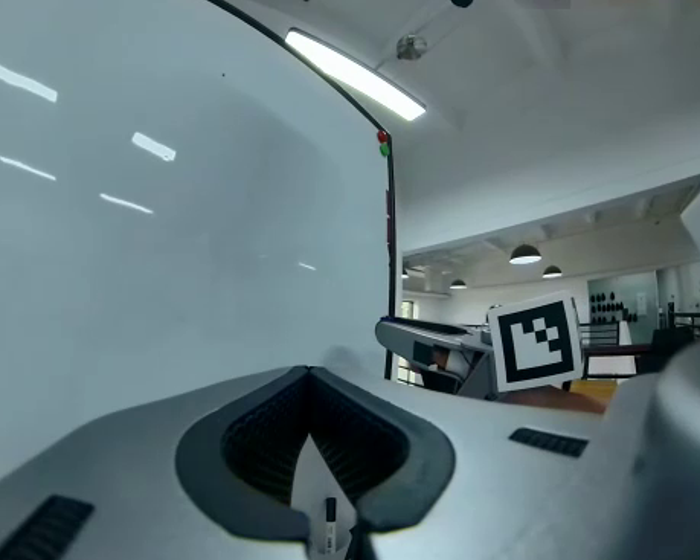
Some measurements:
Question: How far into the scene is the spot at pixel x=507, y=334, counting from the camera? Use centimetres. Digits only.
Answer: 16.9

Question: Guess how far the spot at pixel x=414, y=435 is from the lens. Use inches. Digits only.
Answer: 2.4

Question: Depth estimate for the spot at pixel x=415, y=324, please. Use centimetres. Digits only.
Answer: 27.6

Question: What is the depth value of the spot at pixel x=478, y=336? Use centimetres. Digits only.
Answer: 20.3

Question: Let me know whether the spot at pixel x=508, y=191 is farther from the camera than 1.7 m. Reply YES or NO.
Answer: YES.

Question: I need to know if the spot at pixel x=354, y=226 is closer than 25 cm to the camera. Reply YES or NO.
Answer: NO.

